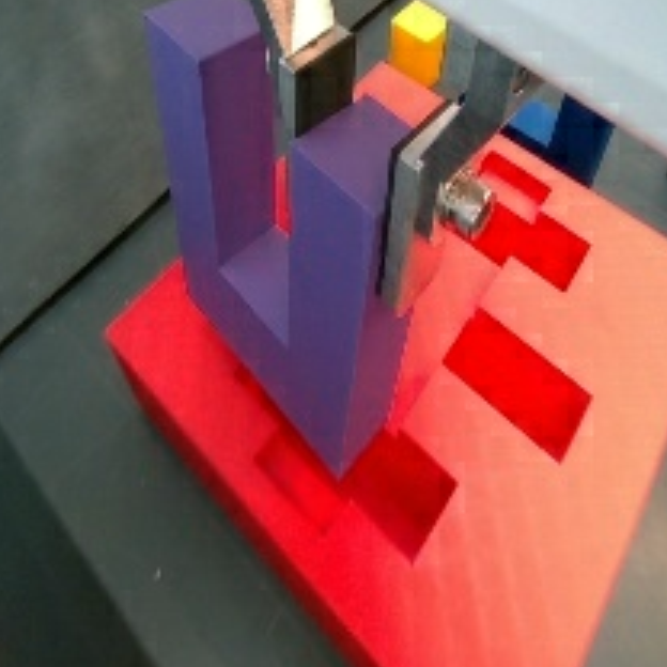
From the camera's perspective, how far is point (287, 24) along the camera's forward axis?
123 mm

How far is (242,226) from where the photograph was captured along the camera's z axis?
0.20 metres

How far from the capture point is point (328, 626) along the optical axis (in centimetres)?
21.6

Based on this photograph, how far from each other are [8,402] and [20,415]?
12 mm

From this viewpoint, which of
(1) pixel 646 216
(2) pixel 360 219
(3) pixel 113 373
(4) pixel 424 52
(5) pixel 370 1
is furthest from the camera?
(5) pixel 370 1

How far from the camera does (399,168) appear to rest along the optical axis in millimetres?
111

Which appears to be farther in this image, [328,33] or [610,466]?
[610,466]

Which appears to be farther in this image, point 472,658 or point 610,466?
point 610,466

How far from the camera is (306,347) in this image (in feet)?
0.55

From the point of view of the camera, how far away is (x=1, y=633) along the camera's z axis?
171 millimetres

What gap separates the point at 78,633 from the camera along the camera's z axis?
0.20m

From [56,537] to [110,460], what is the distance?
0.04 meters

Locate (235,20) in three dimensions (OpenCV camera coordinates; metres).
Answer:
(-0.032, -0.076, 0.162)

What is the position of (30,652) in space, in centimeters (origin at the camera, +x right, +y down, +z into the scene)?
(-10.7, 8.5, 17.4)

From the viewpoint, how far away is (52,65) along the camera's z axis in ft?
1.05

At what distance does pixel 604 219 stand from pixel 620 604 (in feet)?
0.50

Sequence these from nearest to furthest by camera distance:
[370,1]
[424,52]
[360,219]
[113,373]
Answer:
[360,219] → [113,373] → [424,52] → [370,1]

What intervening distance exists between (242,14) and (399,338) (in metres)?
0.10

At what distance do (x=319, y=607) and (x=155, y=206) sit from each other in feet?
0.83

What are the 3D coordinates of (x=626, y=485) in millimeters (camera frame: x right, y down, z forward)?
(124, 48, 212)

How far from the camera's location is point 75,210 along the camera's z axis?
0.33m

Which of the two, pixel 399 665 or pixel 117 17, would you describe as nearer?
pixel 399 665
